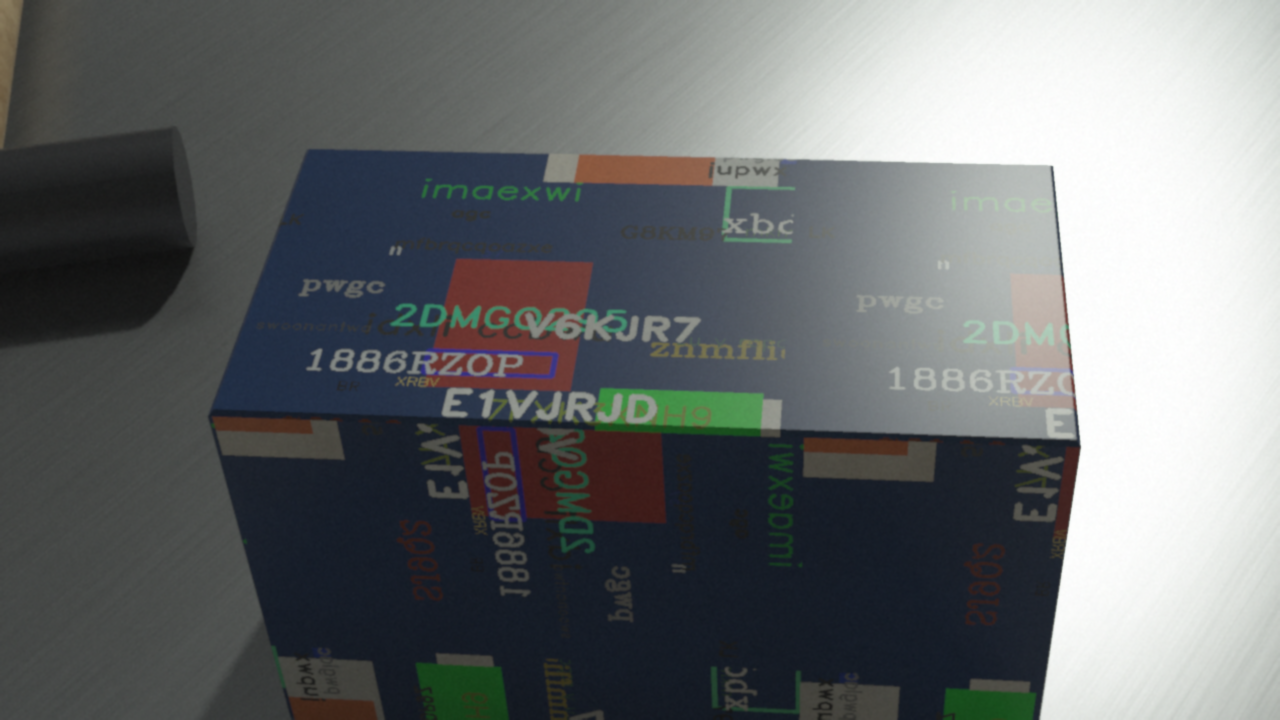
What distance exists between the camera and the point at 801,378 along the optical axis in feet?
0.937

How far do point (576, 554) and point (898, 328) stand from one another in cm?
6.0

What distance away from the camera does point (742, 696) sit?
32.0 centimetres

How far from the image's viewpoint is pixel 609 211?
317mm

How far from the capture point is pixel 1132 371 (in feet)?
1.286

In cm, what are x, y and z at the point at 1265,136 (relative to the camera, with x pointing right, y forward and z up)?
(14.4, 44.7, 5.2)

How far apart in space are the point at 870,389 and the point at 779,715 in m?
0.068

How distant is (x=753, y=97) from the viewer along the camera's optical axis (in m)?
0.468

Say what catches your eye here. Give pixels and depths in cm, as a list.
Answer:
- box [656, 437]: 28.1 cm

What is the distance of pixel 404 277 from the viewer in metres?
0.307

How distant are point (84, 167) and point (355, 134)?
7.1 cm

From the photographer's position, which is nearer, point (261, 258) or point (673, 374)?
point (673, 374)

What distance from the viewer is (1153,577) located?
0.352m

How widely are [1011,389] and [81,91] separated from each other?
0.288 meters

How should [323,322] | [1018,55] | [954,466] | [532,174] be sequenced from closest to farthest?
[954,466] < [323,322] < [532,174] < [1018,55]

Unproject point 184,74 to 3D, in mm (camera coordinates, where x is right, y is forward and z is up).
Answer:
(-114, 487, 72)

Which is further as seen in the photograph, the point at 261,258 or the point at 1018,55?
the point at 1018,55

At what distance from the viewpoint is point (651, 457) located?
0.283 meters
